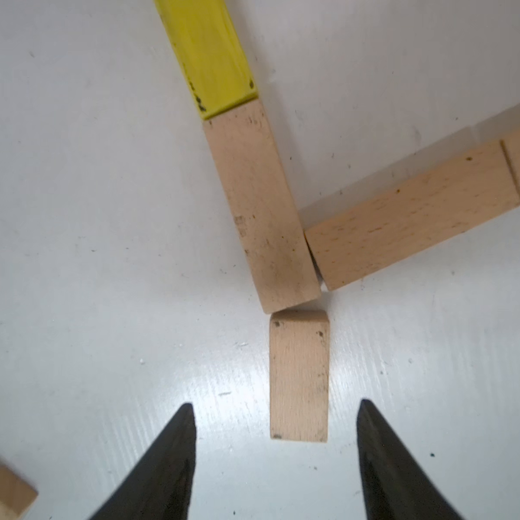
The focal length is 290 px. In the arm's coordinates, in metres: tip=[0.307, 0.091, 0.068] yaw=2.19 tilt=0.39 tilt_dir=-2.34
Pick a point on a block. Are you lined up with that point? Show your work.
Block: at (298, 338)
Where the gripper would land: (275, 357)
Offset right in the image ≈ 0.011 m
Offset up in the image ≈ 0.010 m
Image right, in the arm's axes = (cos(yaw), sin(yaw)) = (cos(2.19), sin(2.19)) = (-0.580, 0.814)
Image up, in the arm's axes = (-sin(yaw), cos(yaw)) = (-0.814, -0.580)
Move = offset right * image right + offset up * image up = 0.011 * (-0.580, 0.814) + 0.010 * (-0.814, -0.580) = (-0.015, 0.003) m
New position = tip + move = (0.307, 0.091) + (-0.015, 0.003) = (0.292, 0.094) m
Length of the move = sqrt((-0.015)^2 + 0.003^2) = 0.015 m
Lined up (within 0.02 m)? 0.015 < 0.02, so yes
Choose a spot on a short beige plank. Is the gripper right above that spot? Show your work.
Short beige plank: at (454, 197)
Where the gripper would land: (275, 357)
Offset right in the image ≈ 0.078 m
Offset up in the image ≈ 0.072 m
Image right, in the arm's axes = (cos(yaw), sin(yaw)) = (cos(2.19), sin(2.19)) = (-0.580, 0.814)
Image up, in the arm's axes = (-sin(yaw), cos(yaw)) = (-0.814, -0.580)
Move = offset right * image right + offset up * image up = 0.078 * (-0.580, 0.814) + 0.072 * (-0.814, -0.580) = (-0.104, 0.022) m
New position = tip + move = (0.307, 0.091) + (-0.104, 0.022) = (0.203, 0.113) m
Length of the move = sqrt((-0.104)^2 + 0.022^2) = 0.106 m
Lined up (within 0.02 m)? 0.106 >= 0.02, so no
